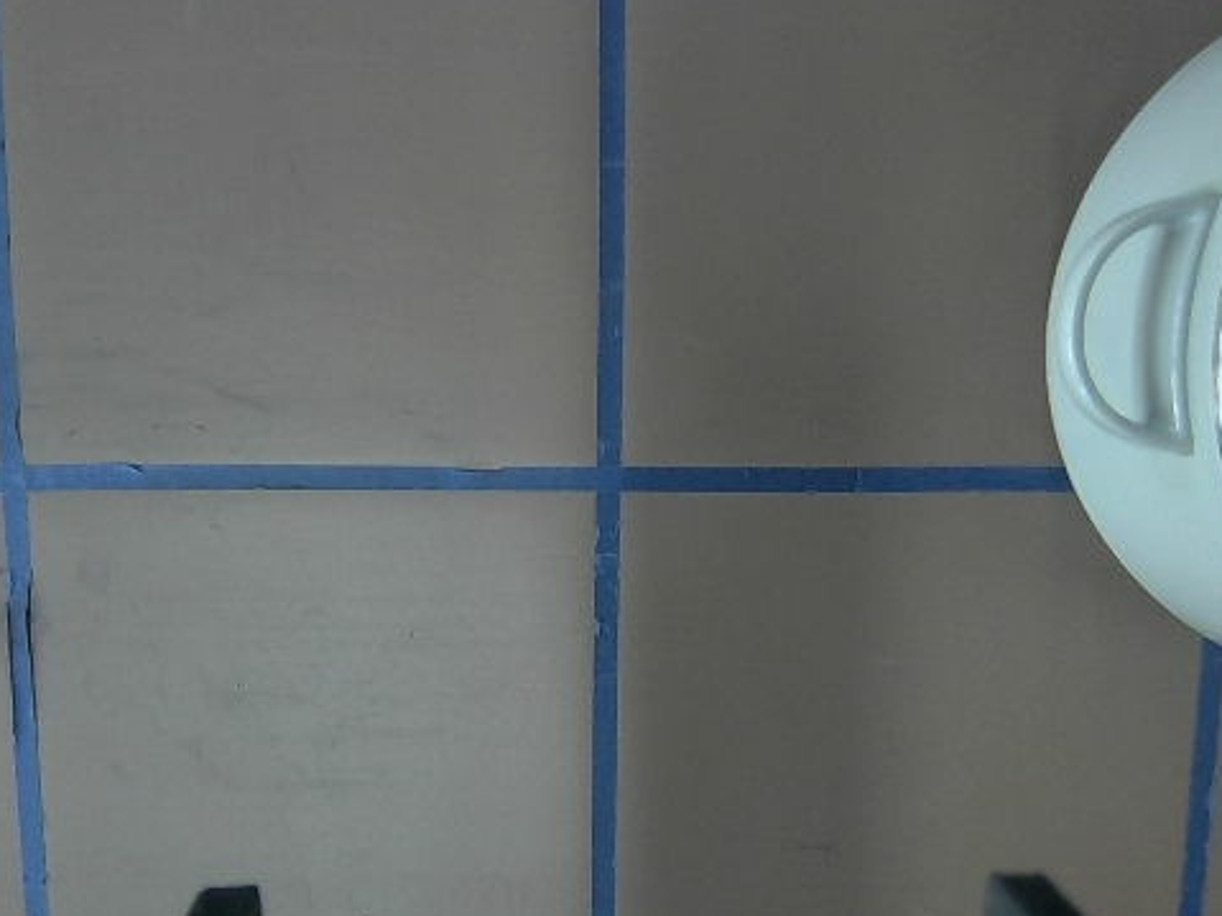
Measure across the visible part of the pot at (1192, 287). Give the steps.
Actual span ≈ 18.5 cm
Opposite edges: (1188, 62), (1188, 623)
Span in pixels = 623 - 62 = 561 px
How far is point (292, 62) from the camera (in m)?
0.449
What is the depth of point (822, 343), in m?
0.455
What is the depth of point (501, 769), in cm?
48.3
